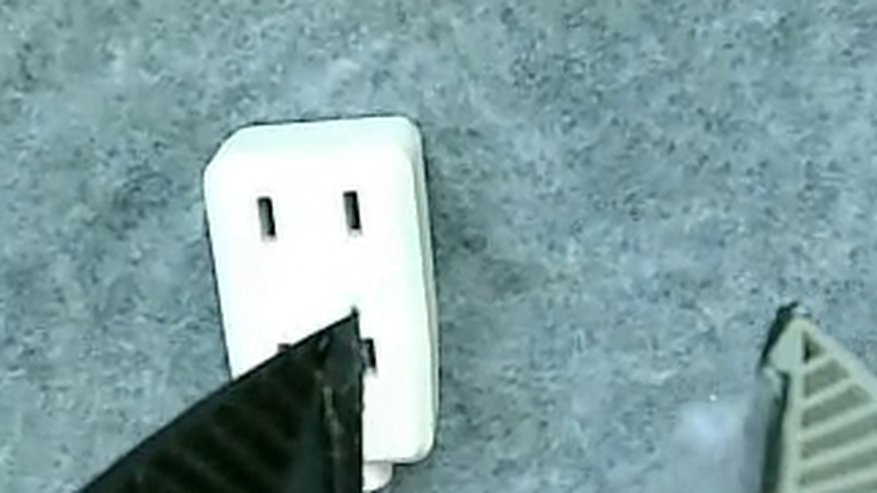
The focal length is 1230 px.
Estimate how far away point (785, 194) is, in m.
0.188
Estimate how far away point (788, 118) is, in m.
0.184
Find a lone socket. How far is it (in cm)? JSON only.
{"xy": [325, 265], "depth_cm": 17.2}
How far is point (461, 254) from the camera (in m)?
0.192
